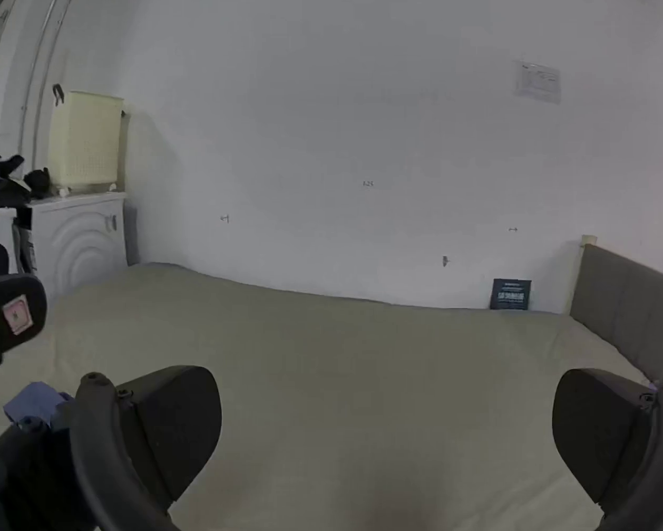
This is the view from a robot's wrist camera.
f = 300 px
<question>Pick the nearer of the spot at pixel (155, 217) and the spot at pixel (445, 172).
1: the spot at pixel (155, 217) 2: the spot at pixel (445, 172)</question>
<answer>2</answer>
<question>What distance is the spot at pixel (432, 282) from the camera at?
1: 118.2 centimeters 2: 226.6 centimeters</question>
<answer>1</answer>
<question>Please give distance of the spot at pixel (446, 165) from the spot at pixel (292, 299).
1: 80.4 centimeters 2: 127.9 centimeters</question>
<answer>1</answer>
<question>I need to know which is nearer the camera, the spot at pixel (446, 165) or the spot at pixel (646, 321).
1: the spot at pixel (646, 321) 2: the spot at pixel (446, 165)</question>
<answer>1</answer>
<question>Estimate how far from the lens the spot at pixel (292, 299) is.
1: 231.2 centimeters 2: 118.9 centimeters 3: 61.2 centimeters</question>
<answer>2</answer>
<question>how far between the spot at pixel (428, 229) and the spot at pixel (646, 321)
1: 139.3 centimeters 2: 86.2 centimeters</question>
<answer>2</answer>
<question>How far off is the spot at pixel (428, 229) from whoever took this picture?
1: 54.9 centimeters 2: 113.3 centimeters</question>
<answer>2</answer>
